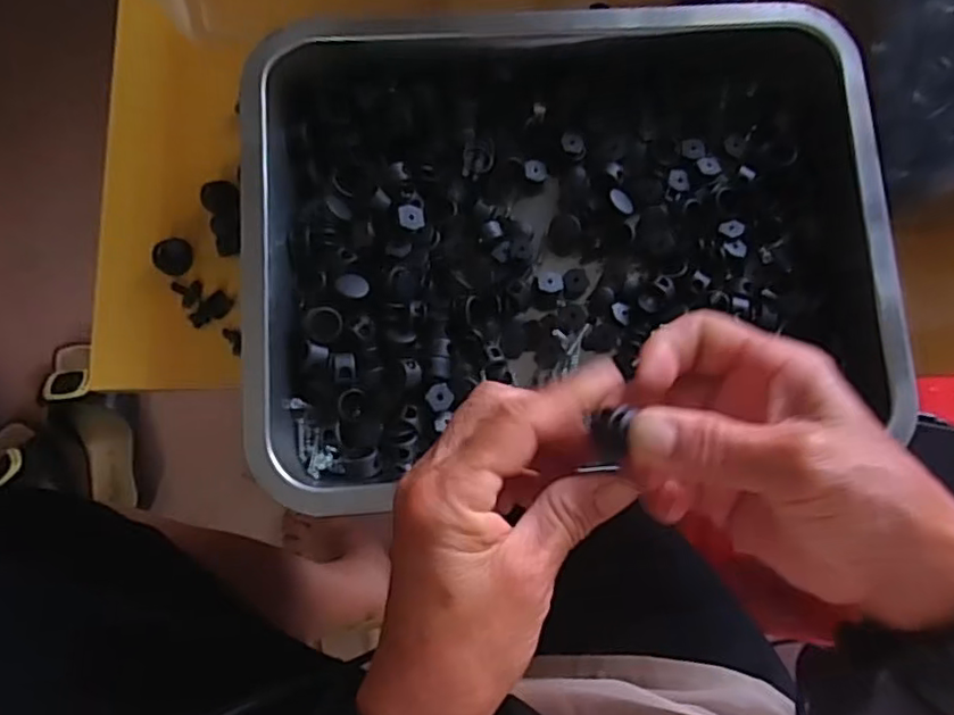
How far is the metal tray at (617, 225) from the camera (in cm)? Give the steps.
Edges: (241, 259), (896, 259)
Physical size ≈ 33.6 cm
Apparent size = 896 − 241 = 655 px
Focal length ≈ 710 px
Depth = focal length × physical size / apparent size = 710 × 33.6 / 655 = 36.4 cm
